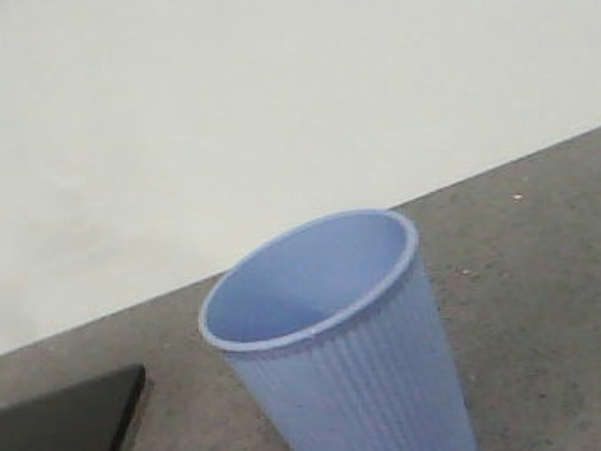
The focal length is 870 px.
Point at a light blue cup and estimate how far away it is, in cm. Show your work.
Position in the image: (323, 386)
Opposite edges: (287, 439), (439, 319)
Size in the image = sqrt((439 - 287)**2 + (439 - 319)**2) = 194 px
Real size ~ 6.6 cm
Depth = focal length * real size / size in the image = 870 * 6.6 / 194 = 29.6 cm
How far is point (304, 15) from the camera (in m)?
0.529
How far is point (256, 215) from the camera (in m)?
0.596
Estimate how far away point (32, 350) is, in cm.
66.2
